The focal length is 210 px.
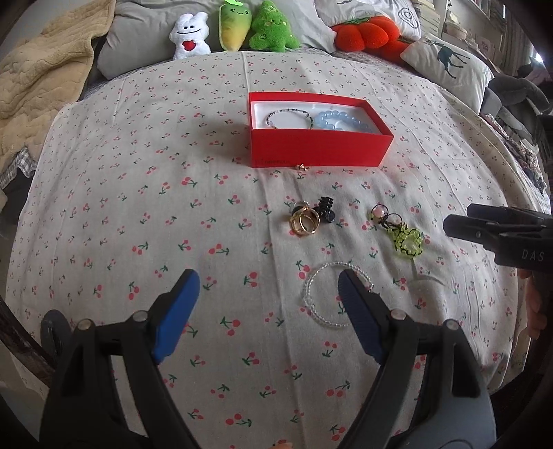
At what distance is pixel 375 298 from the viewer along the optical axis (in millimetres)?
79

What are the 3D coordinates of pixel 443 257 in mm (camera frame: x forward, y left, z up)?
(173, -197, -45)

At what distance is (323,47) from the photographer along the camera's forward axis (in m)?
0.62

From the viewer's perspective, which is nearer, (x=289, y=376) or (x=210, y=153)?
(x=289, y=376)

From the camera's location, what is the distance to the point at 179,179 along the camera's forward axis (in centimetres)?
22.5

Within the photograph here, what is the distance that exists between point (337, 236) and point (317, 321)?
0.282 feet

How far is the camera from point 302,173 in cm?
24.3

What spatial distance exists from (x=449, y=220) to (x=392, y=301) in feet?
0.28

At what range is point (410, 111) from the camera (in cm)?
37.5

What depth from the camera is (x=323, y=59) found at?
0.42 metres

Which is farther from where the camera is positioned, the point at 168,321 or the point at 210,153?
the point at 210,153

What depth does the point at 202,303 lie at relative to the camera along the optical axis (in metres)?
0.16

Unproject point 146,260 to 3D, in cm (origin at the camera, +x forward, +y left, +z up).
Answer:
(17.4, 11.4, -4.0)

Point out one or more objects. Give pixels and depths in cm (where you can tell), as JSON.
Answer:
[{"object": "black clip", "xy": [327, 207], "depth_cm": 19.9}, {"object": "clear bead bracelet", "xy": [328, 297]}, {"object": "bed", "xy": [104, 207], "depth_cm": 20.5}]

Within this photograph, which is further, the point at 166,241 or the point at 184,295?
the point at 166,241

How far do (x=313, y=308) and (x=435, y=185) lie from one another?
259 millimetres

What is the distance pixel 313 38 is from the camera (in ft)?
1.88

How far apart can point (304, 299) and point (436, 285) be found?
137 millimetres
